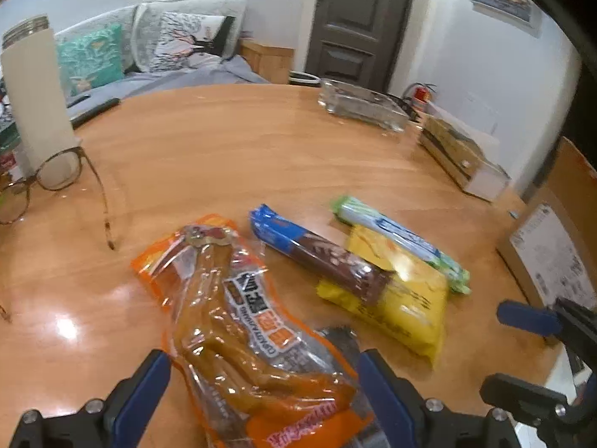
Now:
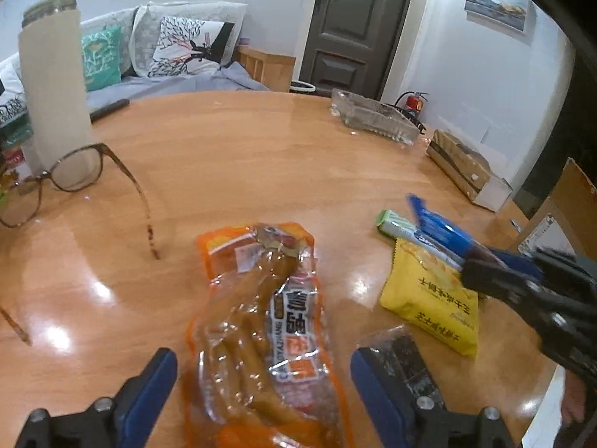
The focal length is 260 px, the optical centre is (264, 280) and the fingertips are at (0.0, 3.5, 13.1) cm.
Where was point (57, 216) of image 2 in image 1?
[41, 213]
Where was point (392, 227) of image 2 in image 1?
[350, 213]
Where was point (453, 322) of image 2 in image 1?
[403, 317]
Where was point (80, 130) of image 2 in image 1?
[60, 136]
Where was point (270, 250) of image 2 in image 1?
[203, 247]
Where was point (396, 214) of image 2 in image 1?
[358, 200]
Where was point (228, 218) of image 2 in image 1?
[198, 208]
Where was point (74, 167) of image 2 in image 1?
[58, 168]
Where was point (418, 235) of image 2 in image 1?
[380, 222]
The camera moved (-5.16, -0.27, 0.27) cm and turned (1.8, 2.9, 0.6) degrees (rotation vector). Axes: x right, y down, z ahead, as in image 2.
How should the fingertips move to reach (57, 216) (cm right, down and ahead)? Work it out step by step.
In image 1: (41, 213)
Lens distortion: too large to triangulate
Estimated depth: about 17.6 cm
Right of the camera: about -19.0 cm
Down from the camera: about -5.9 cm
Offset = (right, down, depth) - fingertips = (-19.0, -5.9, 17.6) - (0.0, 3.5, 13.1) = (-19.0, -9.4, 4.5) cm
Would closing now pinch that exact spot? no
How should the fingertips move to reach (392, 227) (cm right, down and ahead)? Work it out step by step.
In image 1: (350, 213)
Lens distortion: too large to triangulate
Estimated depth: about 20.2 cm
Right of the camera: about 11.1 cm
Down from the camera: about -4.6 cm
Offset = (right, down, depth) - fingertips = (11.1, -4.6, 20.2) - (0.0, 3.5, 13.1) = (11.1, -8.1, 7.1) cm
Would closing now pinch that exact spot? no
